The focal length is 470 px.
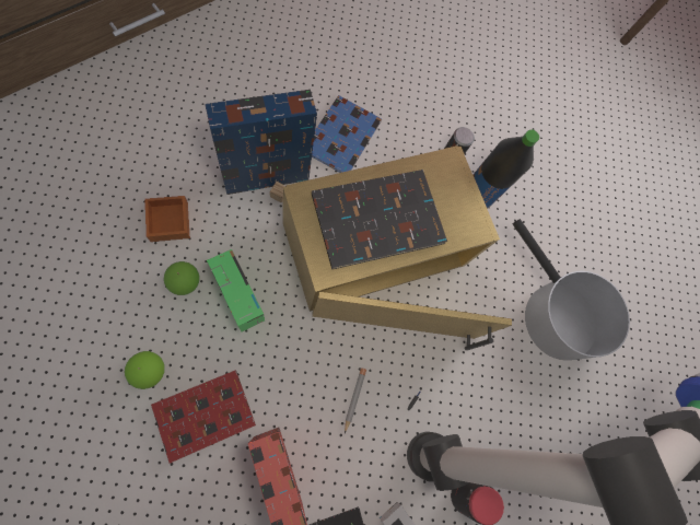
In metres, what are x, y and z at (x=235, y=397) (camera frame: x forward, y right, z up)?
(1.013, -0.245, -0.289)

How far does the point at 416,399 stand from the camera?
3.535 ft

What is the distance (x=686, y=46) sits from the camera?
1.533 metres

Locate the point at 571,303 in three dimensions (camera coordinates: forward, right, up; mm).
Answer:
(1207, 565, -105)

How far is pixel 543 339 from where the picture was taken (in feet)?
3.682

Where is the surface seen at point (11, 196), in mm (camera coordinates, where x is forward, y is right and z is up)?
(1093, -782, 153)

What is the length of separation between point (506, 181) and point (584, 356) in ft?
1.406

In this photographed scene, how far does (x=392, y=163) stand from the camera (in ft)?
3.365

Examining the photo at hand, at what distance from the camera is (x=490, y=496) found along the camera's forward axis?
93.7cm

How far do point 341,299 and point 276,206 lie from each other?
37.0 cm

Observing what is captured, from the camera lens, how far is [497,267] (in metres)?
1.212

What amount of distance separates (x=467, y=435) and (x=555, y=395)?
9.57 inches

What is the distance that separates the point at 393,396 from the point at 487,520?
11.95 inches

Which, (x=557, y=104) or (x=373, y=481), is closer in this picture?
(x=373, y=481)

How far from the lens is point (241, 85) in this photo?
1.262 m

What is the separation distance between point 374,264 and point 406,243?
0.078 meters

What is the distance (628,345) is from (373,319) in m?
0.672

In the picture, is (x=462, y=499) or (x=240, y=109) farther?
(x=462, y=499)

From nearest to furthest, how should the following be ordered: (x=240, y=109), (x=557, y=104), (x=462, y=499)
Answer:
(x=240, y=109) → (x=462, y=499) → (x=557, y=104)

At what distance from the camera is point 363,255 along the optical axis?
94.0 cm

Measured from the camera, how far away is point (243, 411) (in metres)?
1.007

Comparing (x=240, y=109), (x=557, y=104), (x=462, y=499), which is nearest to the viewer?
(x=240, y=109)

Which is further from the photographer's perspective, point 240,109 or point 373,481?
point 373,481
